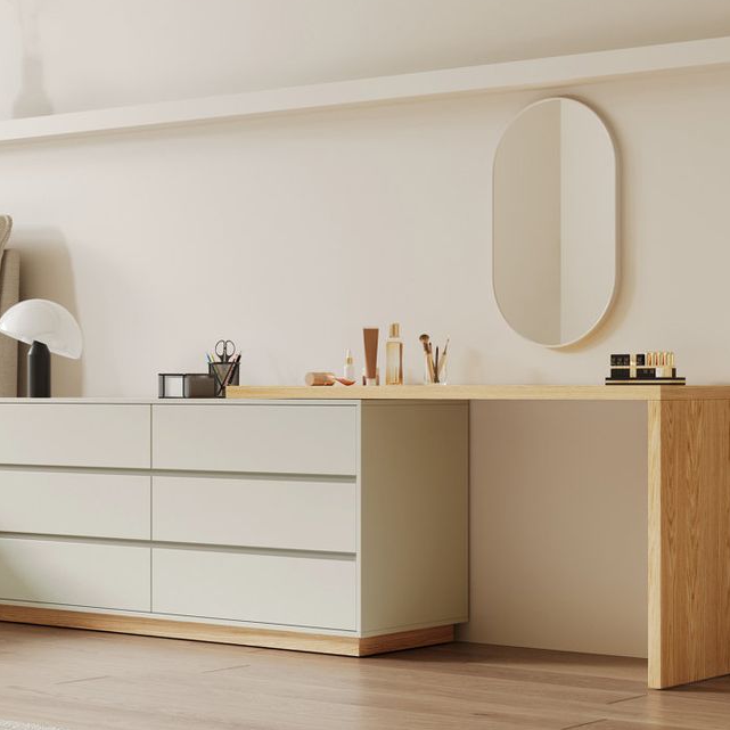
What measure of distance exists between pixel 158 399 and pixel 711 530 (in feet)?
5.36

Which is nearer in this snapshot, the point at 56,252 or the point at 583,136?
the point at 583,136

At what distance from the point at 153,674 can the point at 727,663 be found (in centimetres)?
147

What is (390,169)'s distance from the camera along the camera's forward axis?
443 cm

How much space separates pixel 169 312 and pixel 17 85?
44.7 inches

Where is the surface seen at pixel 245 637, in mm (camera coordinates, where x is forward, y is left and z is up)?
(4110, 341, -776)

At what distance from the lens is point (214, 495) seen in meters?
4.14

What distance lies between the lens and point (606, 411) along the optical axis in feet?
13.4

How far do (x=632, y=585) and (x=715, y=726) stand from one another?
0.94 m

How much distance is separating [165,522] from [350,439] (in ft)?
2.22

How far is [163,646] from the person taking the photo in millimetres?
4108

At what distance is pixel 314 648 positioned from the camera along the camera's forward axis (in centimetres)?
398

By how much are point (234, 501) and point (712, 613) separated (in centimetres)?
135

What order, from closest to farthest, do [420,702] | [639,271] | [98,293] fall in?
[420,702], [639,271], [98,293]

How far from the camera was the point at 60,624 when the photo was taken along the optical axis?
4466 mm

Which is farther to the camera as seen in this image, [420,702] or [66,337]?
[66,337]

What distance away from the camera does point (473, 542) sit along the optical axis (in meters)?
4.27

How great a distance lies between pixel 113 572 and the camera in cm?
431

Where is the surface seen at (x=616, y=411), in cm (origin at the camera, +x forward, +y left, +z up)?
(407, -71, -13)

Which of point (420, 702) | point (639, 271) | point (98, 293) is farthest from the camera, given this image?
point (98, 293)

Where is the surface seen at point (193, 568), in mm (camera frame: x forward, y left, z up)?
(4162, 497, -589)

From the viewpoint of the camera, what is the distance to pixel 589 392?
360 centimetres

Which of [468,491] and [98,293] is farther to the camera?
[98,293]
